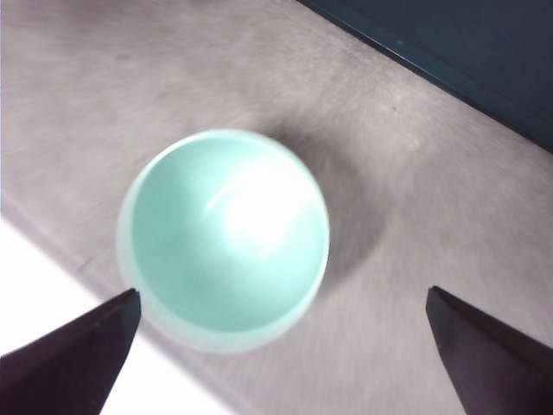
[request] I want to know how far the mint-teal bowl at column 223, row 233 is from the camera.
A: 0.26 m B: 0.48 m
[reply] A
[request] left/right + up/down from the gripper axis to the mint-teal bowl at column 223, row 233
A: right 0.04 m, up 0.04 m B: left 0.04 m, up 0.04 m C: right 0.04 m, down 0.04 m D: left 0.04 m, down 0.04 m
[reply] D
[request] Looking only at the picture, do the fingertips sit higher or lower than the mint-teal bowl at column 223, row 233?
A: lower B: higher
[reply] A
